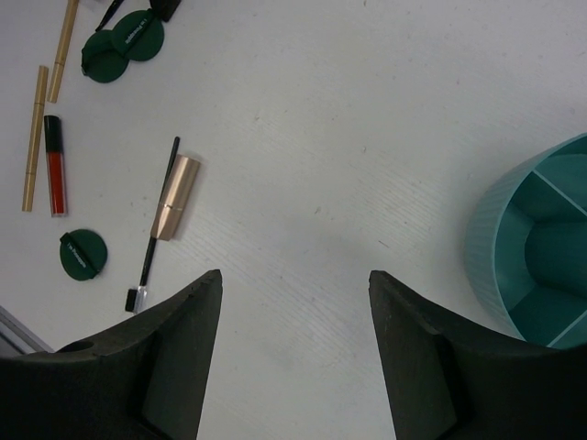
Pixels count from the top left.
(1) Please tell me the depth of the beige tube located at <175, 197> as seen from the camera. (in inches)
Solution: About 12.7 inches.
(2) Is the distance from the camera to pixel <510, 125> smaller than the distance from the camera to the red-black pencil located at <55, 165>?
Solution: Yes.
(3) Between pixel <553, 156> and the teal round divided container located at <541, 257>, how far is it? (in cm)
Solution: Roughly 7.4 centimeters in a straight line.
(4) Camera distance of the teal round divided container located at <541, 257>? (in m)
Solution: The camera is 0.234 meters from the teal round divided container located at <541, 257>.
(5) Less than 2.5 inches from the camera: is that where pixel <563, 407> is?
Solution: Yes.
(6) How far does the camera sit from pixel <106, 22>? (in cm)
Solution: Roughly 36.1 centimeters from the viewpoint.
